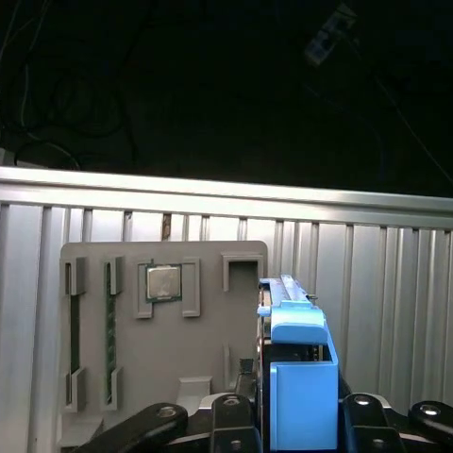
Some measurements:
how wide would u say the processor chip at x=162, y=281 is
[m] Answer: 0.033 m
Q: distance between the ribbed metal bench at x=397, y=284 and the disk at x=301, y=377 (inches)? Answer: 13.3 in
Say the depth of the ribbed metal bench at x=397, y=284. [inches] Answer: 16.6 in
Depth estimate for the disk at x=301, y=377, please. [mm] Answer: 111 mm
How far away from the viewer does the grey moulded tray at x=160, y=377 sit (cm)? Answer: 37.8 cm
